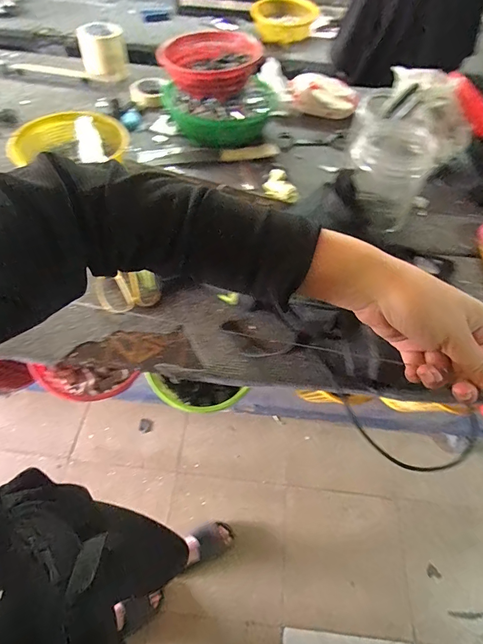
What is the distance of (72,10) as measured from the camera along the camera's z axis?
1.540 meters

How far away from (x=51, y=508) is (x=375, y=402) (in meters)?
0.978

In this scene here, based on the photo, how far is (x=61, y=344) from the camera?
0.504 m

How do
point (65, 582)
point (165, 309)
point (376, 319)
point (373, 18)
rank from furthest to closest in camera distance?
point (373, 18) > point (165, 309) > point (65, 582) > point (376, 319)

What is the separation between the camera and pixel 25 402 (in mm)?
1451

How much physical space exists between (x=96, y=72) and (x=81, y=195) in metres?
0.866

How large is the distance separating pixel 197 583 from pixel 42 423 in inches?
31.41

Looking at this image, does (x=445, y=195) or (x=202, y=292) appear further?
(x=445, y=195)

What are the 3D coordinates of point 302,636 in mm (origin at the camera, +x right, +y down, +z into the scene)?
(179, 927, 1098)

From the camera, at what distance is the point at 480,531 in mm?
1277

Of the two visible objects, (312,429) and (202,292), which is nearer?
(202,292)

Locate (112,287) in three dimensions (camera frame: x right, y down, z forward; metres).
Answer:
(-0.198, -0.053, 0.570)

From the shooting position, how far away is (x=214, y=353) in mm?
510

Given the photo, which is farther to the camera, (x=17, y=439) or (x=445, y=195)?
(x=17, y=439)

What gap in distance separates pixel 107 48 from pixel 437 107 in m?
0.729

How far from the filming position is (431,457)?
139.7cm

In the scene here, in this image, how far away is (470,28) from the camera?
42.10 inches

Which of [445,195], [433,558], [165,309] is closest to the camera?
[165,309]

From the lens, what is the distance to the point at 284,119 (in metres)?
0.831

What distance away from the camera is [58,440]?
1397 mm

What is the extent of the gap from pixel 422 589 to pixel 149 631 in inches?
33.29

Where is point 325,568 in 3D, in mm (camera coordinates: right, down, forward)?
(264, 779, 1178)

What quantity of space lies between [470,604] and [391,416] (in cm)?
61.9
